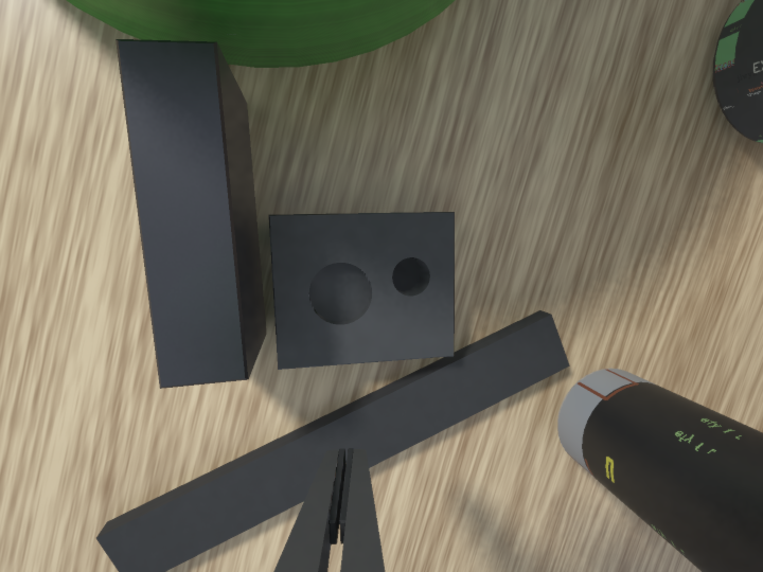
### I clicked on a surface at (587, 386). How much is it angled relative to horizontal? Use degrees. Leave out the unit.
90

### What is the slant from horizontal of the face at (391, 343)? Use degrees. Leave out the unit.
0

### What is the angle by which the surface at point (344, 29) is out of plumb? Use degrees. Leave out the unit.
1

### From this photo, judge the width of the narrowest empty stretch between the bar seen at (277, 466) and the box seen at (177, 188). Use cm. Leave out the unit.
4.7

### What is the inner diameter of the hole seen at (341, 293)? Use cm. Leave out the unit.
2.5

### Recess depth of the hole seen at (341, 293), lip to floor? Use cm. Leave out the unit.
0.6

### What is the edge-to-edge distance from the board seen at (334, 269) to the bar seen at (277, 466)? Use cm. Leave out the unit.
0.7

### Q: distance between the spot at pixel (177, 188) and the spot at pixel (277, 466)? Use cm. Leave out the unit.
12.5

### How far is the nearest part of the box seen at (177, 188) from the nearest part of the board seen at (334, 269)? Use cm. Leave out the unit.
0.5

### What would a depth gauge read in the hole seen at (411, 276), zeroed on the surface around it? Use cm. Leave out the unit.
1.5

